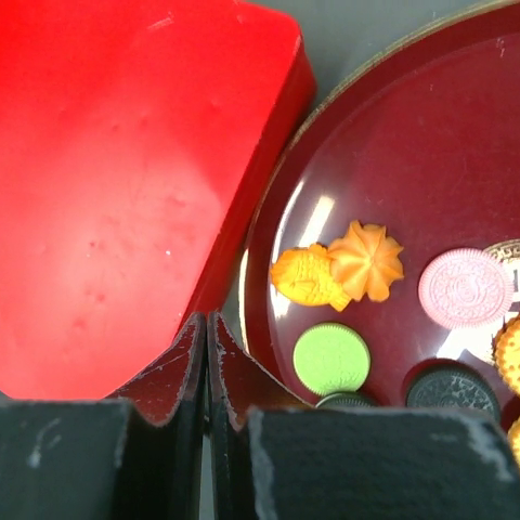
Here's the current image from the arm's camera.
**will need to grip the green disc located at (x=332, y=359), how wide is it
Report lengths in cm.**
about 4.5 centimeters

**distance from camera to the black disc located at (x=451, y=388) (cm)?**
about 22.7 centimeters

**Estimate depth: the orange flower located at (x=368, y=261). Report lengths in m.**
about 0.230 meters

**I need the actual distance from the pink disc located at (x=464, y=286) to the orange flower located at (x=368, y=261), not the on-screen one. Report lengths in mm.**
about 53 millimeters

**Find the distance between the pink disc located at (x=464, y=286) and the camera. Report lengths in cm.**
about 22.7 centimeters

